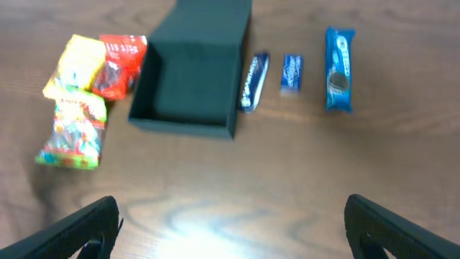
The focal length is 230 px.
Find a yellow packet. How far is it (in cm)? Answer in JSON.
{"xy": [82, 60], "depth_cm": 55.9}
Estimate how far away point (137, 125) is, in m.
0.456
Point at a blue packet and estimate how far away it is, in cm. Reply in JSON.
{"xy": [339, 36], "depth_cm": 48.0}
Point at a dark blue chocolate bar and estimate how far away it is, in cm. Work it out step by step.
Position in the image: (291, 78)
Opposite edges: (282, 72), (301, 74)
Size in pixels = sqrt((301 - 282)**2 + (74 - 72)**2) = 19 px
Real size ~ 3.8 cm
Distance from the camera = focal length * real size / size in pixels = 230 * 3.8 / 19 = 46.0 cm
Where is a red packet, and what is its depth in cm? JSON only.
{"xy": [125, 46], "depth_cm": 54.1}
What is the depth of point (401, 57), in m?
0.486
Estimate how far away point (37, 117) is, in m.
0.566
